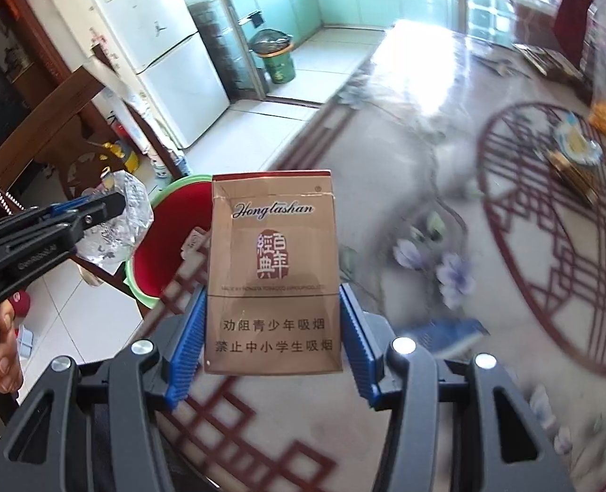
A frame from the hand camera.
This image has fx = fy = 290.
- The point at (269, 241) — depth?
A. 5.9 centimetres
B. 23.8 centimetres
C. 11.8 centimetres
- C
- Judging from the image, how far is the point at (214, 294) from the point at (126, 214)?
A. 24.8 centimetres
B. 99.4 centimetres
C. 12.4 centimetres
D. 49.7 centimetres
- C
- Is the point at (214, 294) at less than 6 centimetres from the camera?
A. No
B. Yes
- A
